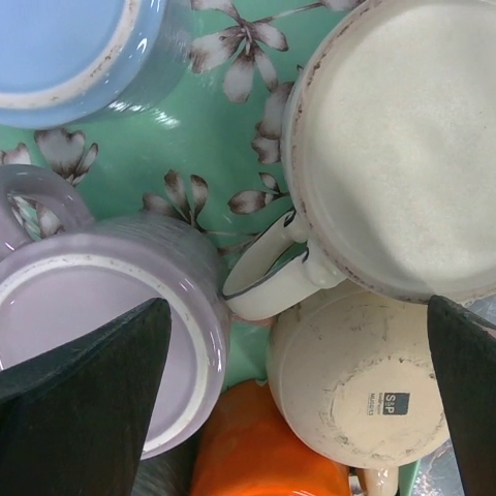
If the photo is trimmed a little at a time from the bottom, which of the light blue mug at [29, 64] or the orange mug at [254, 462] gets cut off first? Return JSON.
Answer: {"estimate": "the orange mug"}
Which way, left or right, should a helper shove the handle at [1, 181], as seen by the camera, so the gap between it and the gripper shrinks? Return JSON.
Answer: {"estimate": "right"}
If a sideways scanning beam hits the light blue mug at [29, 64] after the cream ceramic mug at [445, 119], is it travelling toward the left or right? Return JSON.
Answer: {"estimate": "left"}
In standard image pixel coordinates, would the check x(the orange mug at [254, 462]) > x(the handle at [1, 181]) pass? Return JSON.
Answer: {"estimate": "yes"}
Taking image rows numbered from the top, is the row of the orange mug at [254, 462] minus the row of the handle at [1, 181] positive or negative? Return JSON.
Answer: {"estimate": "positive"}
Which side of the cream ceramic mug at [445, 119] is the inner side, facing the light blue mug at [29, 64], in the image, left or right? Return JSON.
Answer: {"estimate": "left"}
